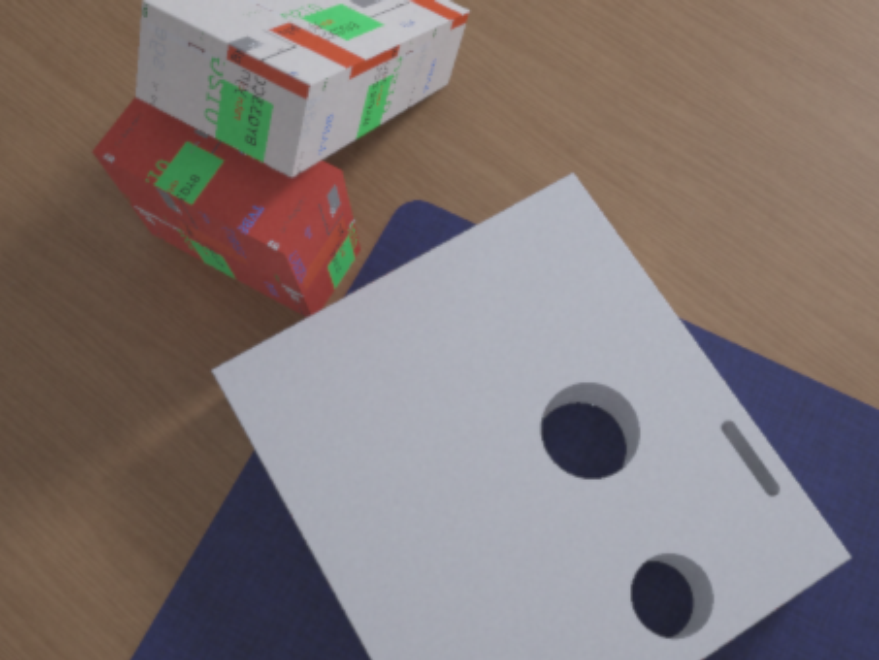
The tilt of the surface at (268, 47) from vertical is 54 degrees.
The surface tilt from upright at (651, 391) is 90 degrees.
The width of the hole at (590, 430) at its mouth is 4 cm.
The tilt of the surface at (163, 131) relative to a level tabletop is 0 degrees.
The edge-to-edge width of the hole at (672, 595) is 3 cm.
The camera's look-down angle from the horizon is 70 degrees.
